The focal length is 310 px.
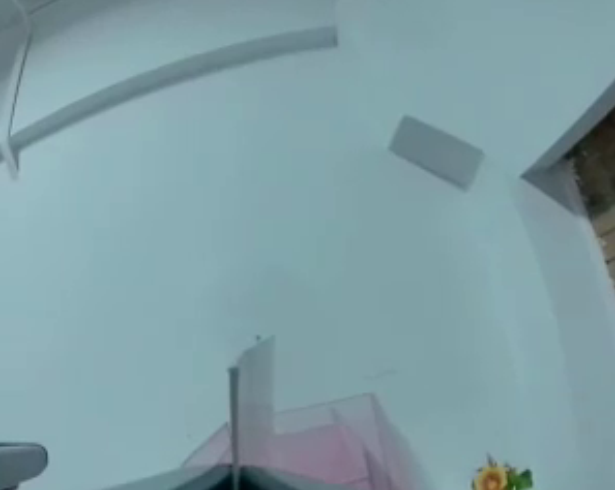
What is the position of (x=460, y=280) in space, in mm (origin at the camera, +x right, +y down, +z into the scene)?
(379, 75, 753)

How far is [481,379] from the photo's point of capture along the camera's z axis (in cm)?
66.4

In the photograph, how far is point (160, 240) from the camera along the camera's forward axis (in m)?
0.768

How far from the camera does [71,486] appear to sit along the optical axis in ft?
1.661

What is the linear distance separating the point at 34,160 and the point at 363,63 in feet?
3.717

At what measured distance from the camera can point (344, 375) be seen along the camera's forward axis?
0.659m

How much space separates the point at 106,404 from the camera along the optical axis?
0.603 m

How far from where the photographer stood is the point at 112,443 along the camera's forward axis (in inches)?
22.29

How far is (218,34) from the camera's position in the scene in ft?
3.221

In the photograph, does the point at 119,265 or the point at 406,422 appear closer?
the point at 406,422

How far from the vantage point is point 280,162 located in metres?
0.860

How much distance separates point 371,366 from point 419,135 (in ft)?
1.861

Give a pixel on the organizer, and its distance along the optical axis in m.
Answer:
(321, 439), 0.555 m

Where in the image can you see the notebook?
(247,400)

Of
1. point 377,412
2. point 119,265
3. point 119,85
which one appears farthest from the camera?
point 119,85

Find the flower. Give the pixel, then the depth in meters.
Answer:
[500,488], 0.356 meters

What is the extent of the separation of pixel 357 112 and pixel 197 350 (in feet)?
2.617

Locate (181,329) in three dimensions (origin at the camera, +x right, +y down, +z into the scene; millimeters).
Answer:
(-301, 197, 684)

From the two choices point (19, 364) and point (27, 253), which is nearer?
point (19, 364)

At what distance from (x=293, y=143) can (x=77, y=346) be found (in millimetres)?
810
